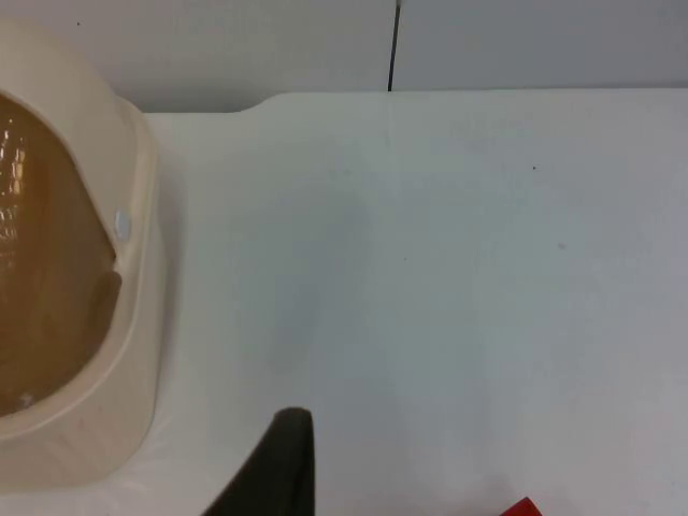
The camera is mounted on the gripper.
[request] Guess how far pixel <370, 108> is from the lens. Answer in a sentence.
[reply] Seen from the camera, pixel <370, 108> lies at a depth of 66.9 cm.
[request] Report the depth value at pixel <552, 69>. Answer in a sentence.
[reply] From where the picture was taken, pixel <552, 69> is about 67.0 cm away.
[request] What's the distance from my viewpoint to pixel <301, 492>? Answer in a sentence.
[reply] Along the camera's viewing axis, pixel <301, 492> is 8.7 cm out.
[request] Tell me the distance from the camera to pixel <454, 208>. Answer in a sentence.
[reply] The photo places pixel <454, 208> at a depth of 59.2 cm.
[request] how far away is pixel <427, 219> from the camera in this shot
Answer in a sentence.
[reply] From the viewpoint of this photo, pixel <427, 219> is 58.3 cm away.
[request] Give the 3D distance separating pixel <370, 108> and pixel <436, 391>. Answer in a sentence.
[reply] The segment joining pixel <370, 108> and pixel <436, 391> has a length of 31.9 cm.
[request] depth from camera for pixel <339, 406>
Answer in a sentence.
[reply] The z-distance from the camera to pixel <339, 406> is 47.7 cm.
